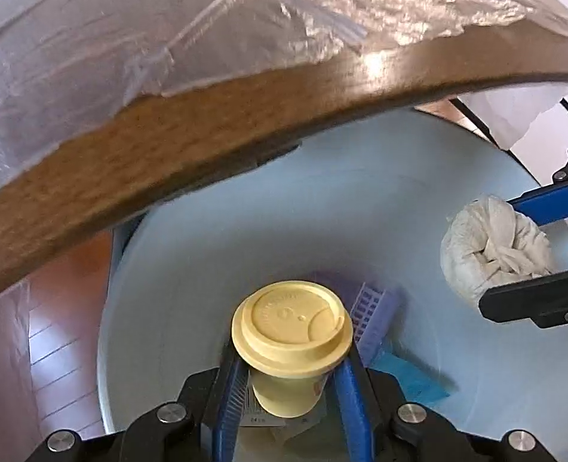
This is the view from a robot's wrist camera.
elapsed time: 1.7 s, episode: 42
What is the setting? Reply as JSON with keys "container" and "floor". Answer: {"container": "pale round bin", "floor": "reddish-brown tiles or boards"}
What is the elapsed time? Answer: The elapsed time is 1.7 s.
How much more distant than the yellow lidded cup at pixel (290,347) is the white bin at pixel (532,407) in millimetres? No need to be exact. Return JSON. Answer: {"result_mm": 76}
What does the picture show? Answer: A gripper holds a yellow cup-shaped object over a pale round container with a few items inside, beside a brown edge partly covered in clear plastic.
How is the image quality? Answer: Fairly clear, slightly soft
